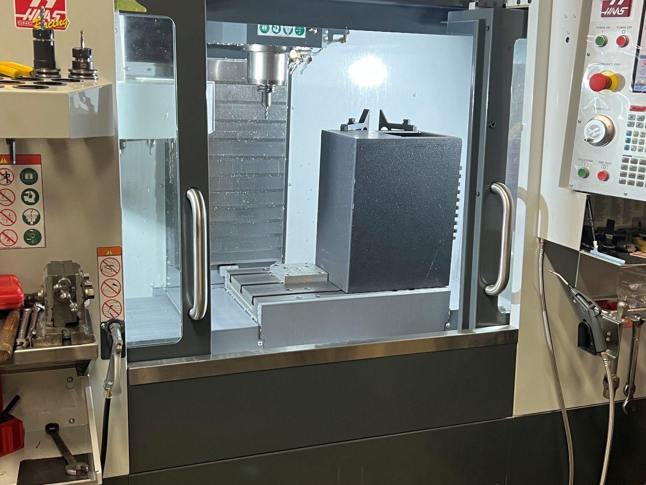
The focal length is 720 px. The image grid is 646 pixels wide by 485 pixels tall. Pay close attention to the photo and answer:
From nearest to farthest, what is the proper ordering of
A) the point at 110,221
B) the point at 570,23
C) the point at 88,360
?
the point at 88,360
the point at 110,221
the point at 570,23

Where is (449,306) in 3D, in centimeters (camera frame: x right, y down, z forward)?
(40, 21, 231)

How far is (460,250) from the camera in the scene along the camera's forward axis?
2.22 meters

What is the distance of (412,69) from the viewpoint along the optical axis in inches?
97.0

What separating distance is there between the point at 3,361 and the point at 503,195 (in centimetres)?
136

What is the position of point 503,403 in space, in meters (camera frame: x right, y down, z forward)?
(0.55, 0.49, 2.17)

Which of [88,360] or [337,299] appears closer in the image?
[88,360]

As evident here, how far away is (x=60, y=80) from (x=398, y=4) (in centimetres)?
104

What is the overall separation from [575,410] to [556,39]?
1140 millimetres

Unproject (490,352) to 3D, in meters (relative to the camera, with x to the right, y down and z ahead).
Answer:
(0.49, 0.32, 2.12)

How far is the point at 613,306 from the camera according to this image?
219 cm

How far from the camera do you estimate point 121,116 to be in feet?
5.56

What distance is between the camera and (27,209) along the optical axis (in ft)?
5.18

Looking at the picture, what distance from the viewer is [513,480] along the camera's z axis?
224cm

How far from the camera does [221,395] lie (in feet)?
5.97

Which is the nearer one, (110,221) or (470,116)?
(110,221)

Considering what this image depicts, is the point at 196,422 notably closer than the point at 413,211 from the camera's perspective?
Yes

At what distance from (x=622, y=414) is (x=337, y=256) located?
1.07 meters

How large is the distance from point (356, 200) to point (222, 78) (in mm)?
577

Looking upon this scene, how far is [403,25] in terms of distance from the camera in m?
2.11

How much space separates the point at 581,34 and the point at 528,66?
165mm

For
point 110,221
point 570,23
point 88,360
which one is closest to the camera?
point 88,360

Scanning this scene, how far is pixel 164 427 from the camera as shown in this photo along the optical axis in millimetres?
1778
